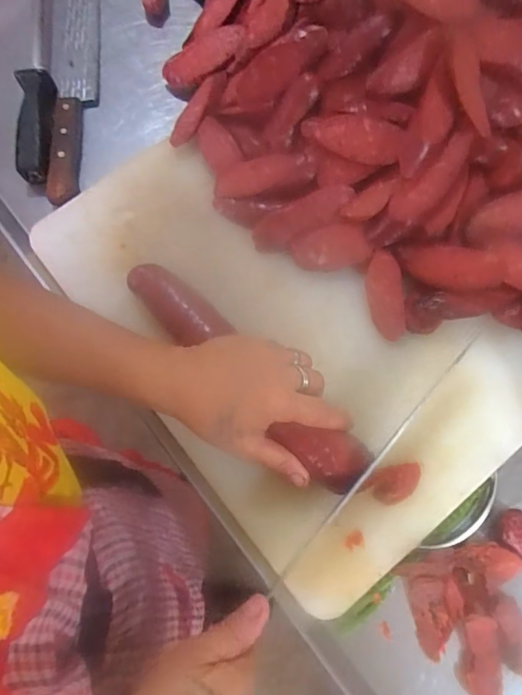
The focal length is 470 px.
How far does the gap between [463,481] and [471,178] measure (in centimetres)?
25.3

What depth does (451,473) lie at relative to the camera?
38.2 cm

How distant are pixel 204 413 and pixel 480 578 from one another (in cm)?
26.0

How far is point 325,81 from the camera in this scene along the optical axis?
42.9 cm

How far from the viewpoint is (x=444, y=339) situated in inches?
15.81

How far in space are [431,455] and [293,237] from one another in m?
0.228

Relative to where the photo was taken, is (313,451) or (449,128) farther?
(449,128)

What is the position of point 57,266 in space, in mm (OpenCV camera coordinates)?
(-190, -76, 447)

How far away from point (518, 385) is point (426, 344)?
87 millimetres

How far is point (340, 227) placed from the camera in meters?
0.429

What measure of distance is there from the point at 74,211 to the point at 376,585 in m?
0.435

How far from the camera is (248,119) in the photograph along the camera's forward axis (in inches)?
18.55

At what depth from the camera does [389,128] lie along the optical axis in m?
0.399

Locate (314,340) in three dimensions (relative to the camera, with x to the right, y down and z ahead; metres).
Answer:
(0.049, -0.006, 0.423)

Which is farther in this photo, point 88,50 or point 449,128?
point 88,50

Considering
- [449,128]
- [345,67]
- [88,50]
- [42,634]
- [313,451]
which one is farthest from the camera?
[88,50]

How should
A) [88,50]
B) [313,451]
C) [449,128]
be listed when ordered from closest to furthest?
1. [313,451]
2. [449,128]
3. [88,50]

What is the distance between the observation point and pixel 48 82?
0.507 meters

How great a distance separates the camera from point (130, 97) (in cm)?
53.5

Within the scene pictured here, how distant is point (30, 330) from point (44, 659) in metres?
0.204

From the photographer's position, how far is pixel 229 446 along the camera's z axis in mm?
337

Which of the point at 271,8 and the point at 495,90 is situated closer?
the point at 495,90

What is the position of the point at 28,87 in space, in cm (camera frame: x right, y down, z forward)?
(-24.7, -27.6, 51.1)
